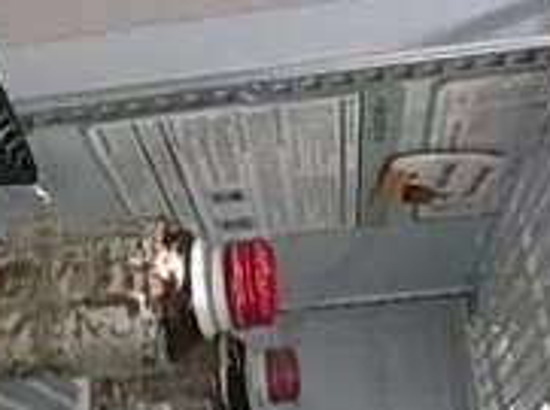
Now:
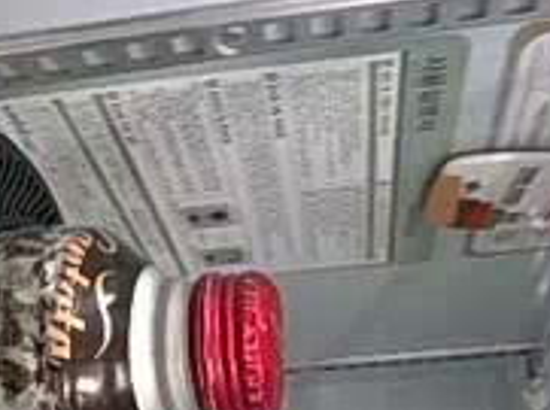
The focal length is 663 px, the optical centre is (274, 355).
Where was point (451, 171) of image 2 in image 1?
[396, 166]
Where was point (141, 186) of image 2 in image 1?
[181, 177]
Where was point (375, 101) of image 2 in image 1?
[344, 123]
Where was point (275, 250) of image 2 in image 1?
[274, 218]
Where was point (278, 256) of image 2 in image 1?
[276, 222]
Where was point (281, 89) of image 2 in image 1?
[282, 117]
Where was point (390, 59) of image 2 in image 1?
[353, 98]
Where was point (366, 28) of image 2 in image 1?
[337, 83]
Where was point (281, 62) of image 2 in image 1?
[282, 101]
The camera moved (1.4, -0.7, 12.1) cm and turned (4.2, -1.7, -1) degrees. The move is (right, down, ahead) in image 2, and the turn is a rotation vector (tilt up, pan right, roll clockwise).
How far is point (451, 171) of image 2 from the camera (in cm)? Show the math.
Match in image 1: (396, 166)
Lens distortion: small
With the camera's turn undone = (396, 166) rotated by (-4.2, 1.7, 1) degrees = (417, 219)
Shift in y = 219 - 171 = 48 px
Pixels from centre = 219 - 355 = -136 px
Depth = (focal length · move down - pixels from centre · move ahead) / shift = (663 · (-0.7) - (-136) · 12.1) / 48 = (-464.1 - (-1645.6)) / 48 = 1181.5 / 48 = 24.6 cm
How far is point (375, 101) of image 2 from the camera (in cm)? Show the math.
Match in image 1: (344, 123)
Lens distortion: small
With the camera's turn undone = (344, 123) rotated by (-4.2, 1.7, 1) degrees = (366, 177)
Shift in y = 177 - 101 = 76 px
Pixels from centre = 177 - 355 = -178 px
Depth = (focal length · move down - pixels from centre · move ahead) / shift = (663 · (-0.7) - (-178) · 12.1) / 76 = (-464.1 - (-2153.8)) / 76 = 1689.7 / 76 = 22.2 cm
